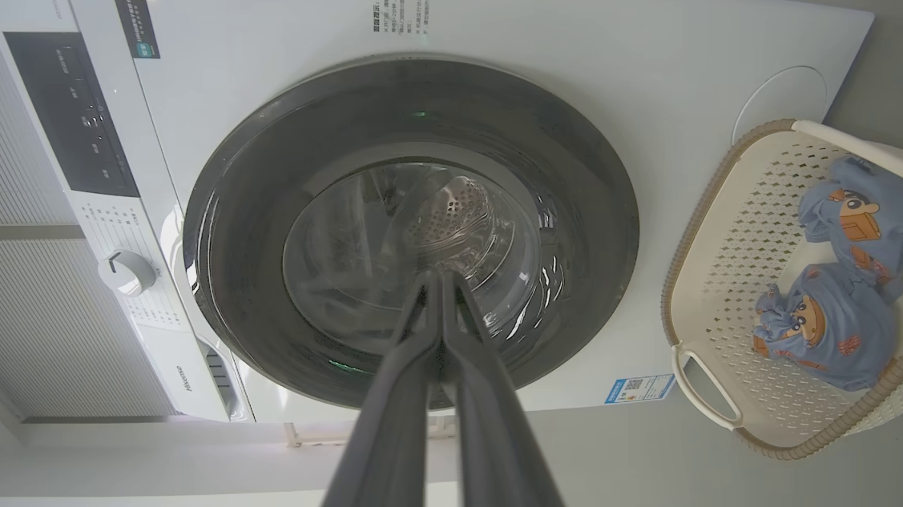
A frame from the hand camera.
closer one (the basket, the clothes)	clothes
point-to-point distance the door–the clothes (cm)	58.9
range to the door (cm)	35.1
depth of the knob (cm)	43.2
